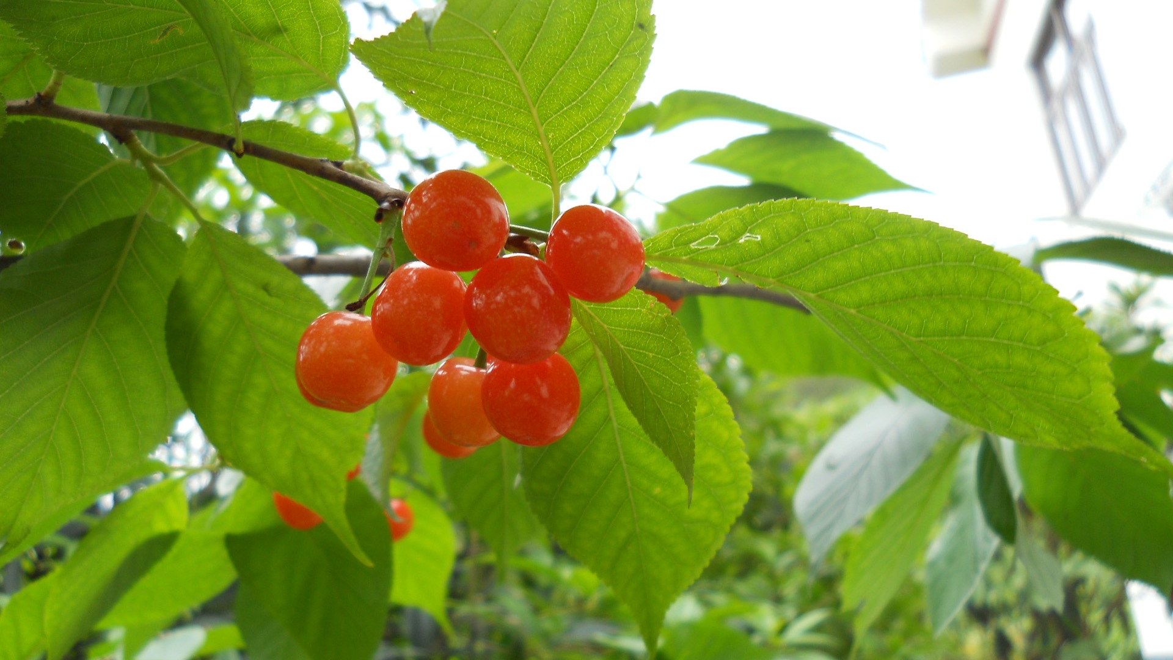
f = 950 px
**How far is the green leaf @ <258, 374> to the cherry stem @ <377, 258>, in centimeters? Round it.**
5 centimetres

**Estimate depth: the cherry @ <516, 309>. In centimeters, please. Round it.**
15 centimetres

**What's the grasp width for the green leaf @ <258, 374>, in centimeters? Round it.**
4 centimetres

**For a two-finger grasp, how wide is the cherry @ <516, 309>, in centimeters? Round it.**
2 centimetres

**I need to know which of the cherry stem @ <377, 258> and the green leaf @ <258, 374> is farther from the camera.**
the green leaf

